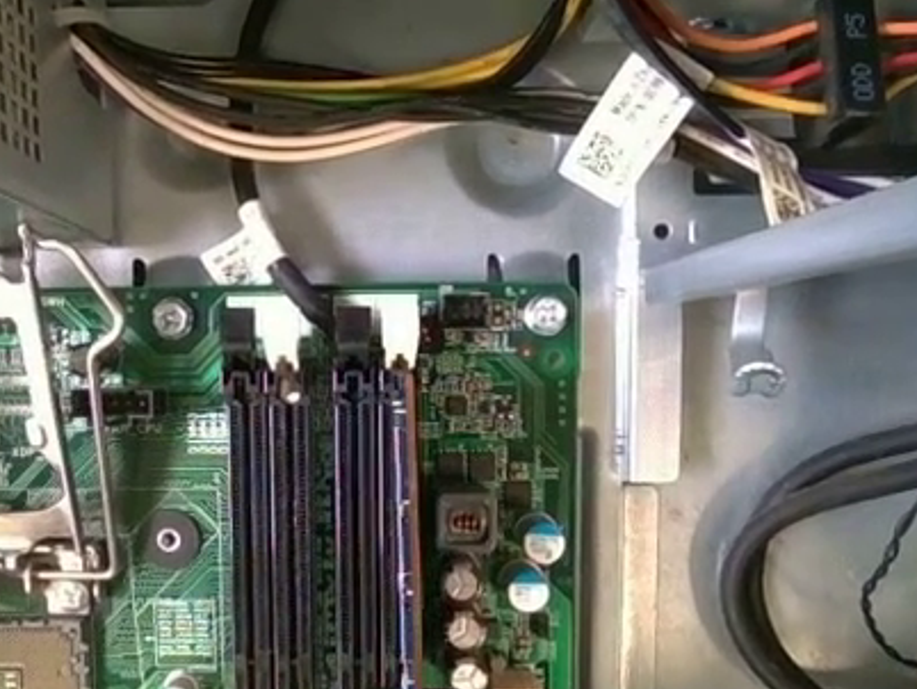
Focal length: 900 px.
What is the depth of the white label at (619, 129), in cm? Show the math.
True span ≈ 1.2 cm
Endpoints: (593, 111), (655, 154)
Apparent span = sqrt((655 - 593)^2 + (154 - 111)^2) = 75 px
Depth = focal length * true span / apparent span = 900 * 1.2 / 75 = 14.4 cm
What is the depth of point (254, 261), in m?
0.18
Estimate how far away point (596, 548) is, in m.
0.19
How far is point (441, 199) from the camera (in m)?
0.18
